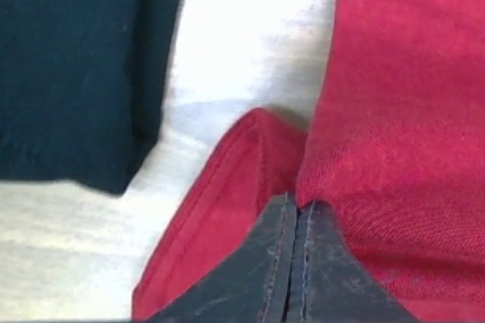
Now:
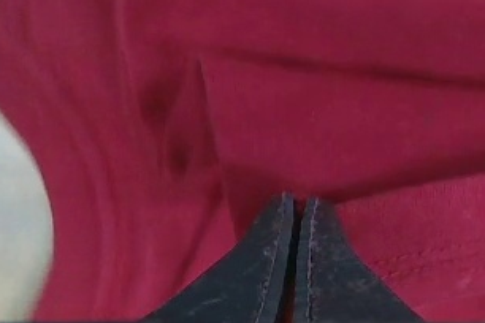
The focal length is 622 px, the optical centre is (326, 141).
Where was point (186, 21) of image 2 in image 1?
hidden
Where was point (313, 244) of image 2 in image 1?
on the gripper
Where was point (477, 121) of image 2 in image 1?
out of view
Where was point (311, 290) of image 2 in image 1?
on the gripper
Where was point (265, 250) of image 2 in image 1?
on the gripper
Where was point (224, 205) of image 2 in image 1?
out of view
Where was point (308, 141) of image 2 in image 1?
out of view
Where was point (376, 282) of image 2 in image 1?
on the gripper
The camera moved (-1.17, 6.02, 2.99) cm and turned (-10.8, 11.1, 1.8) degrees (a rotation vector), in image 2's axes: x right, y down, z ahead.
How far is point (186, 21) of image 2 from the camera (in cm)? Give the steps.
In image 1: hidden, so can't triangulate
Depth ≈ 20.4 cm
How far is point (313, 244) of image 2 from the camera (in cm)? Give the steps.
In image 1: it moves with the camera, so can't triangulate
Depth ≈ 10.8 cm
